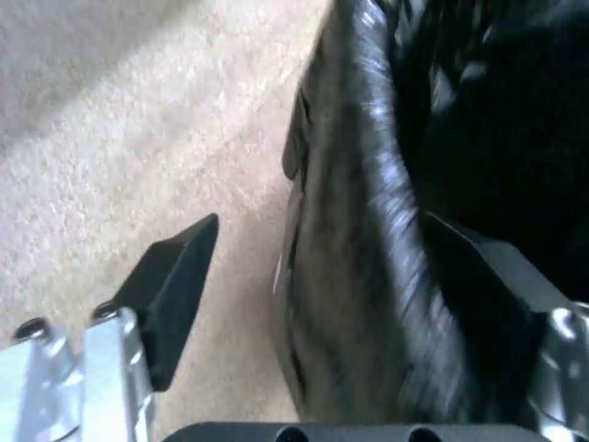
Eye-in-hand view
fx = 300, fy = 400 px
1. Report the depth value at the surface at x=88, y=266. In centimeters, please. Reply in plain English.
It's roughly 28.4 cm from the lens.
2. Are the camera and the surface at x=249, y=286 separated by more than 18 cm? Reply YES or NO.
YES.
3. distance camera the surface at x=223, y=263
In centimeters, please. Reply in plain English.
Estimated at 32.3 cm.
